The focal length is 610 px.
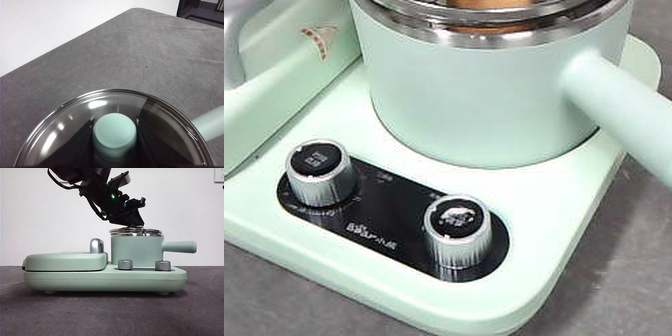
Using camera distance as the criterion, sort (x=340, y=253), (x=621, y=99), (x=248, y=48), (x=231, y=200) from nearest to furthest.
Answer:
1. (x=621, y=99)
2. (x=340, y=253)
3. (x=231, y=200)
4. (x=248, y=48)

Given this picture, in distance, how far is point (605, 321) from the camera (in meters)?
0.337

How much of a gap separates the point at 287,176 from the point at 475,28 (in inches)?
4.94

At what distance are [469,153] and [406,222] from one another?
5.4cm

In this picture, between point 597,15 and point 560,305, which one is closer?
point 597,15

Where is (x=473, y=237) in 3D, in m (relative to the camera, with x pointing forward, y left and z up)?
(0.294, -0.012, -0.034)

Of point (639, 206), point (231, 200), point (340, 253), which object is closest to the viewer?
point (340, 253)

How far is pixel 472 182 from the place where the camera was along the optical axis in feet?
1.123

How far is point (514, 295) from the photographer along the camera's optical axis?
0.289 metres

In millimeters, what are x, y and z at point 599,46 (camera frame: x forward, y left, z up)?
(311, -76, 60)

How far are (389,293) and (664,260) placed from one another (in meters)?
0.175

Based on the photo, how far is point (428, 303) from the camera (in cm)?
28.9

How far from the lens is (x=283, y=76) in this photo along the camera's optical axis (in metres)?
0.369

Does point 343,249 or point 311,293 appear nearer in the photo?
point 343,249

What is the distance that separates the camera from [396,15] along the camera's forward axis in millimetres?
304

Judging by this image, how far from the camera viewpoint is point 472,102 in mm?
317

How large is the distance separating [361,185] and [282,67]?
8.7 centimetres

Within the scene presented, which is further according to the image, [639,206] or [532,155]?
[639,206]

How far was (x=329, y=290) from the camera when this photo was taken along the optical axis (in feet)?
1.192

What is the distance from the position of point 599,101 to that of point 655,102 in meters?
0.027

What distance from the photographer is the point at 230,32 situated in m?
0.340

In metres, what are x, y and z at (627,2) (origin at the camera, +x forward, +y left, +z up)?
(0.314, -0.090, 0.083)

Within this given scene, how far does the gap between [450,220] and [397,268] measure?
36mm
